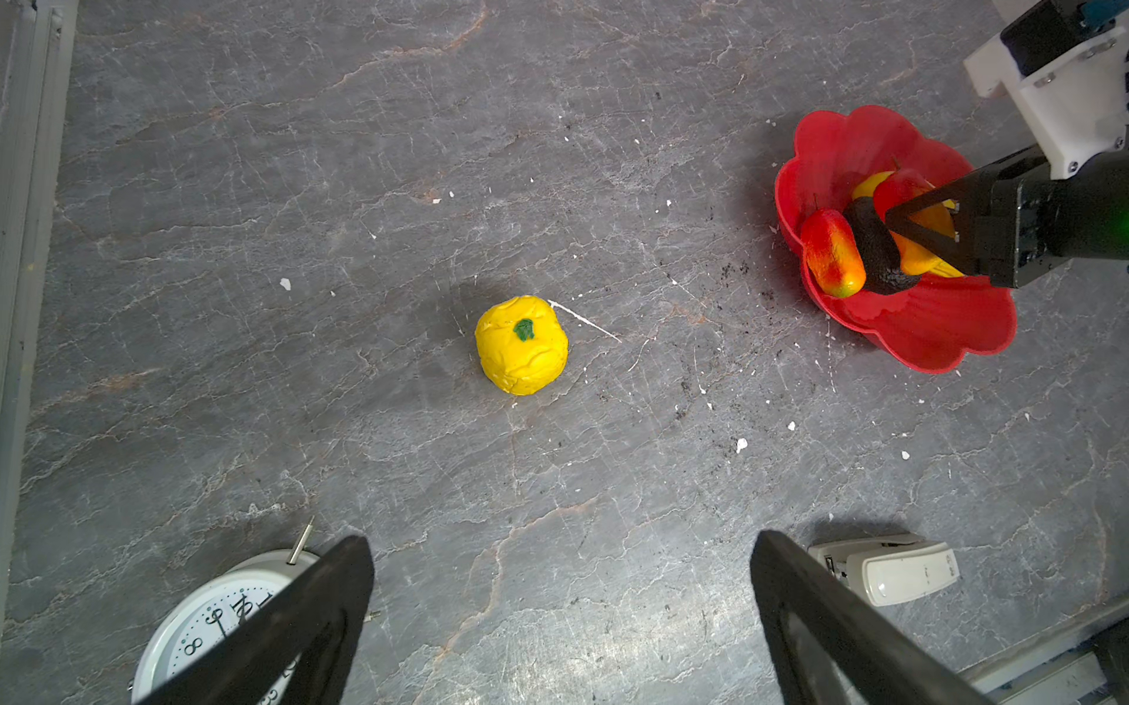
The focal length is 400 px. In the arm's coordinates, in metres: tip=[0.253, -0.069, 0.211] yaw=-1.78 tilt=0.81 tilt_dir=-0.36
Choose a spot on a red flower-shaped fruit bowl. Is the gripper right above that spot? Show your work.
Red flower-shaped fruit bowl: at (947, 319)
Where the gripper would land: (516, 511)
Error right in the image ≈ 0.388 m
Error up in the image ≈ 0.146 m
Image right, in the arm's axes = (cos(yaw), sin(yaw)) = (cos(-1.78), sin(-1.78)) = (-0.208, -0.978)
Image up, in the arm's axes = (-sin(yaw), cos(yaw)) = (0.978, -0.208)
Move = error right · image right + error up · image up = 0.388 · (-0.208, -0.978) + 0.146 · (0.978, -0.208) = (0.062, -0.410) m
Target = tip + move = (0.253, -0.069) + (0.062, -0.410) = (0.315, -0.479) m
Distance to move = √(0.062² + (-0.410)²) = 0.415 m
Lined up (within 0.02 m)? 0.415 ≥ 0.02, so no
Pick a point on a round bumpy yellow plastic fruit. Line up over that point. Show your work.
Round bumpy yellow plastic fruit: at (519, 336)
Where the gripper would land: (516, 511)
Error right in the image ≈ -0.004 m
Error up in the image ≈ 0.101 m
Image right, in the arm's axes = (cos(yaw), sin(yaw)) = (cos(-1.78), sin(-1.78)) = (-0.208, -0.978)
Image up, in the arm's axes = (-sin(yaw), cos(yaw)) = (0.978, -0.208)
Move = error right · image right + error up · image up = -0.004 · (-0.208, -0.978) + 0.101 · (0.978, -0.208) = (0.100, -0.017) m
Target = tip + move = (0.253, -0.069) + (0.100, -0.017) = (0.353, -0.086) m
Distance to move = √(0.100² + (-0.017)²) = 0.101 m
Already lined up (within 0.02 m)? 0.101 ≥ 0.02, so no
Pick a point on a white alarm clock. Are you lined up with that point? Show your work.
White alarm clock: at (221, 606)
Where the gripper would land: (516, 511)
Error right in the image ≈ -0.157 m
Error up in the image ≈ -0.039 m
Image right, in the arm's axes = (cos(yaw), sin(yaw)) = (cos(-1.78), sin(-1.78)) = (-0.208, -0.978)
Image up, in the arm's axes = (-sin(yaw), cos(yaw)) = (0.978, -0.208)
Move = error right · image right + error up · image up = -0.157 · (-0.208, -0.978) + (-0.039) · (0.978, -0.208) = (-0.005, 0.162) m
Target = tip + move = (0.253, -0.069) + (-0.005, 0.162) = (0.248, 0.093) m
Distance to move = √((-0.005)² + 0.162²) = 0.162 m
Lined up (within 0.02 m)? 0.162 ≥ 0.02, so no
